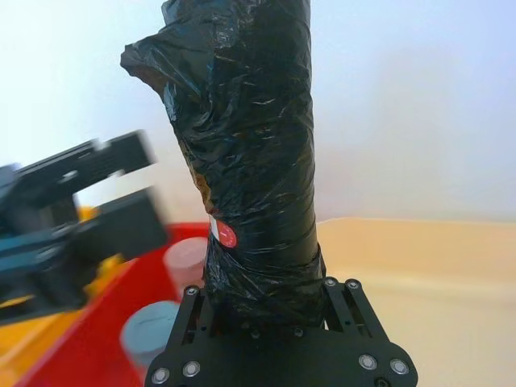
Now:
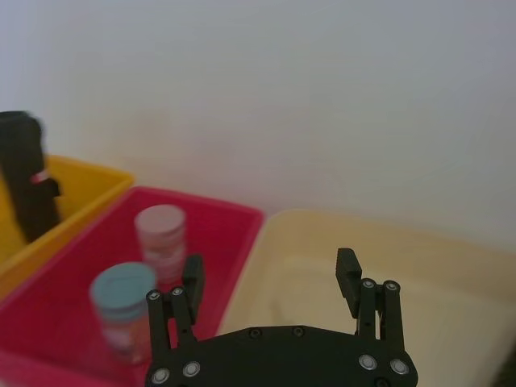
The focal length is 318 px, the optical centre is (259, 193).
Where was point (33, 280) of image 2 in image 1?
[71, 332]
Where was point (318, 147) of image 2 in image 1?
[339, 151]
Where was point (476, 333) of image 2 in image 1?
out of view
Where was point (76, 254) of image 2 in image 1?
[112, 300]
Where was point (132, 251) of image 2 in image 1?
[170, 289]
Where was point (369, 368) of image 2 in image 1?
on the gripper
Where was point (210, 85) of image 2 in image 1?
hidden
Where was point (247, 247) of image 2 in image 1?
hidden
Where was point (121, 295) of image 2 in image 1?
[150, 337]
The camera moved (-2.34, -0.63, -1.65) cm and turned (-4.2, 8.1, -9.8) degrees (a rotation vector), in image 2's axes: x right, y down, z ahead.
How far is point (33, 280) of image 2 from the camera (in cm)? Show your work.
Same point in image 1: (71, 332)
Lens distortion: small
Without the rotation = (71, 332) rotated by (4.2, -8.1, 9.8) degrees = (-11, 278)
Shift in x = -11 - 33 = -44 px
Pixels from centre = -11 - 259 = -270 px
Depth = (focal length * move right - pixels from centre * move ahead) / shift = (318 * (-2.34) - (-270) * (-1.65)) / (-44) = (-744.12 - 445.5) / (-44) = -1189.62 / (-44) = 27.0 cm
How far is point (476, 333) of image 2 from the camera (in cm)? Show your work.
Same point in image 1: out of view, so can't triangulate
Depth ~ 34.0 cm
